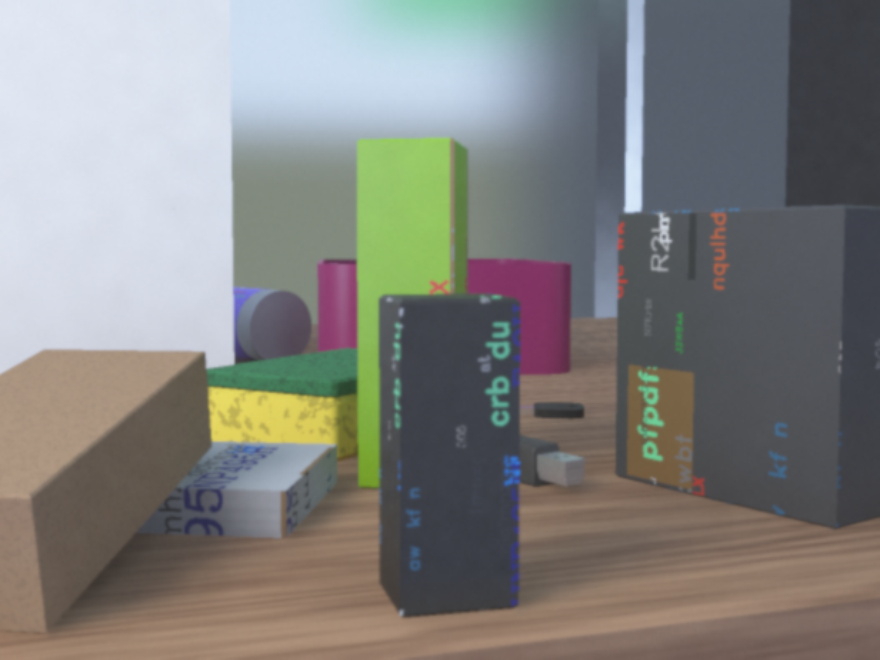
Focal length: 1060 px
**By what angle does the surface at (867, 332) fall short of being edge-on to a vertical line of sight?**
roughly 0°

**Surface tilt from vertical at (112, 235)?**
roughly 0°

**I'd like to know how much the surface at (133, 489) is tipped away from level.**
roughly 90°

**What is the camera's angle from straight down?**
roughly 85°

